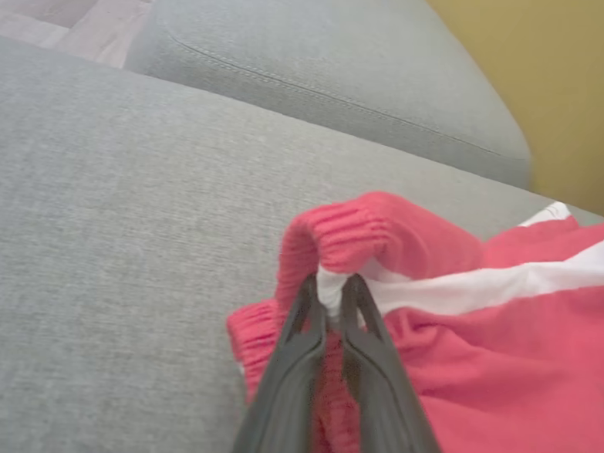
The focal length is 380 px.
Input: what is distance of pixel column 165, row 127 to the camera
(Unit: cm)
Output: About 23 cm
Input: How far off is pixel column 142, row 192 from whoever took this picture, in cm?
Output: About 19 cm
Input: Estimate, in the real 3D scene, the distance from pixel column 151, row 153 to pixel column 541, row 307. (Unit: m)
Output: About 0.21 m
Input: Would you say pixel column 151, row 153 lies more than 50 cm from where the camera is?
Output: No
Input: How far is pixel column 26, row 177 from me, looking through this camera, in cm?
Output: About 17 cm
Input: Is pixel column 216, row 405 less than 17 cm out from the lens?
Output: Yes
